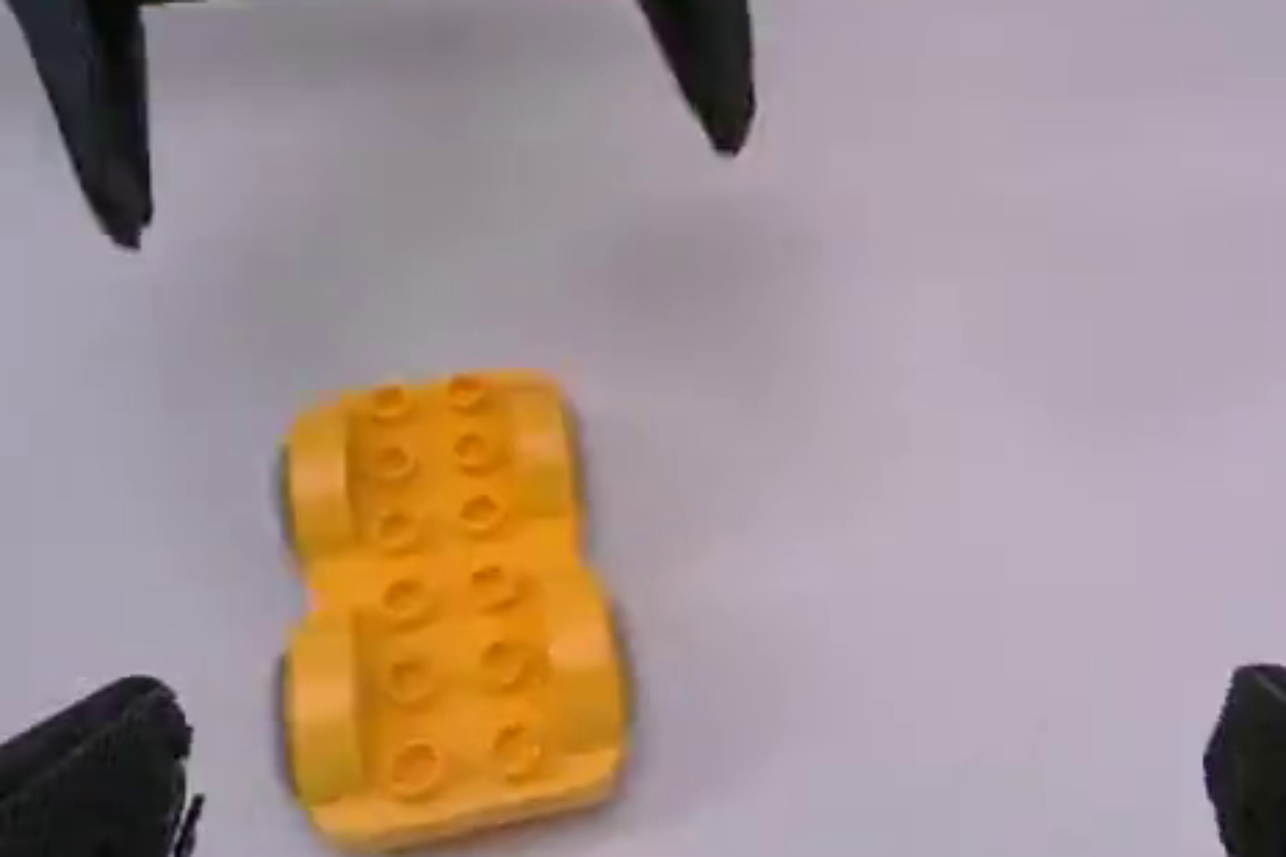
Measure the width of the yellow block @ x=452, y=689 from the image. 5.3 cm
